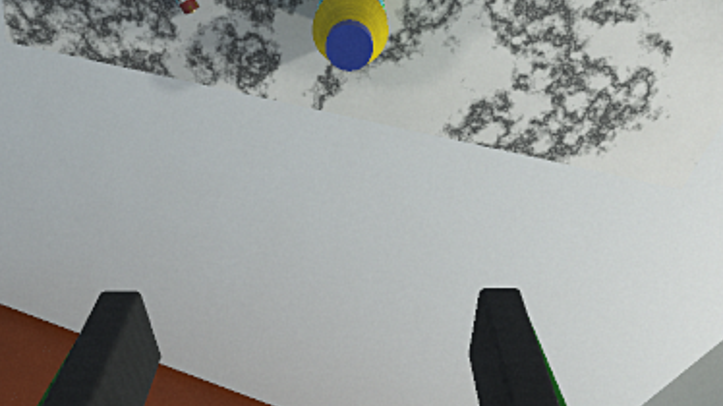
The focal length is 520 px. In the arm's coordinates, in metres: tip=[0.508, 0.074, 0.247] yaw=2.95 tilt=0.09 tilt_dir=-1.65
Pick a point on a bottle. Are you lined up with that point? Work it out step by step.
Bottle: pixel (350, 20)
Going straight down, the gripper lands at: (343, 36)
Error right in the image ≈ 0.005 m
Error up in the image ≈ 0.007 m
Image right, in the arm's axes = (cos(yaw), sin(yaw)) = (cos(2.95), sin(2.95)) = (-0.982, 0.190)
Image up, in the arm's axes = (-sin(yaw), cos(yaw)) = (-0.190, -0.982)
Move = error right × image right + error up × image up = 0.005 × (-0.982, 0.190) + 0.007 × (-0.190, -0.982) = (-0.006, -0.006) m
Goal = tip + move = (0.508, 0.074) + (-0.006, -0.006) = (0.502, 0.068) m
Distance to move = √((-0.006)² + (-0.006)²) = 0.008 m
Lined up (within 0.02 m)? 0.008 < 0.02, so yes
